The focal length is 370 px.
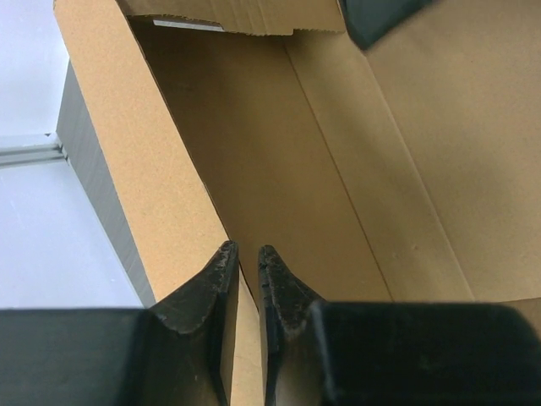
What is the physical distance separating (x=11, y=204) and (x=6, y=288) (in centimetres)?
17.3

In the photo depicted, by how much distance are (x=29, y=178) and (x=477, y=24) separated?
2.623 ft

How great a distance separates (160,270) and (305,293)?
91 millimetres

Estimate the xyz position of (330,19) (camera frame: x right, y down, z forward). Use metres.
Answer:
(0.043, -0.131, 0.262)

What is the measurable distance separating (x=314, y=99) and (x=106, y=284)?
1.890 feet

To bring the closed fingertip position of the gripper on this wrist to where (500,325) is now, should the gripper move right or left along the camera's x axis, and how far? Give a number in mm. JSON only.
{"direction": "right", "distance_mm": 31}

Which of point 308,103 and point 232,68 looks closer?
point 232,68

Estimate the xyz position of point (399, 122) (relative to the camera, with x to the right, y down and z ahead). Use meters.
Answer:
(0.090, -0.057, 0.262)

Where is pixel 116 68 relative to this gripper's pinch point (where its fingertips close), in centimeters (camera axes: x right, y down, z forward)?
(-5.9, -7.9, 1.0)

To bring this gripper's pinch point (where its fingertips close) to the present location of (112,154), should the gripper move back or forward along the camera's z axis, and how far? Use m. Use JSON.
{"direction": "forward", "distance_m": 0.019}

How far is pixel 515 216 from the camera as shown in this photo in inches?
8.98

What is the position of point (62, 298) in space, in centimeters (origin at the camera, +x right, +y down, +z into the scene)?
(-37.1, 17.0, 63.0)

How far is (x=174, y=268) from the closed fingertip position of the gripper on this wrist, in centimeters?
3.4

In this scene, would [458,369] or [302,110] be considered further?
[302,110]

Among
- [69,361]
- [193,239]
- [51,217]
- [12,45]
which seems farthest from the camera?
[51,217]

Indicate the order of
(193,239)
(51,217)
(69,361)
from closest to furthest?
1. (69,361)
2. (193,239)
3. (51,217)

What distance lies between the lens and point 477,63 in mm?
224

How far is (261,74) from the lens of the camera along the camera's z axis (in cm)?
27.0

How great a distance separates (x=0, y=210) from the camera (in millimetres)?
656

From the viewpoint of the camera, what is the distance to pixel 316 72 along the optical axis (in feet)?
0.96

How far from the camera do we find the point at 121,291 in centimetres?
69.0

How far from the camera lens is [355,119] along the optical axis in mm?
283

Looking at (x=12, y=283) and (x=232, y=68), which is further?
(x=12, y=283)

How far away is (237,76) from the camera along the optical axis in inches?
9.87

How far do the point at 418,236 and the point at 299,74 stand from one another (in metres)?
0.16

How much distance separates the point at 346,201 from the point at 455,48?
0.13 m

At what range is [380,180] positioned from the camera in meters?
0.28
